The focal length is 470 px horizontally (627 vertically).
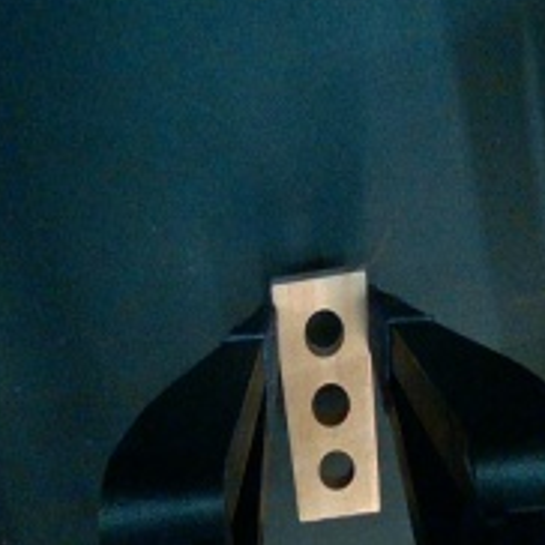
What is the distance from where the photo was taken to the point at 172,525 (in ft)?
0.236

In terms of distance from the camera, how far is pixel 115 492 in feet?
0.240

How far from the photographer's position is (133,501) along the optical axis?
7.2 centimetres

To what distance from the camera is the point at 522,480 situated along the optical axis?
7.0 centimetres

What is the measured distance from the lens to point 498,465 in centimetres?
7.0

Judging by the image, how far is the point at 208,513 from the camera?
0.235 ft

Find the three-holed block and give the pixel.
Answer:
(327, 390)
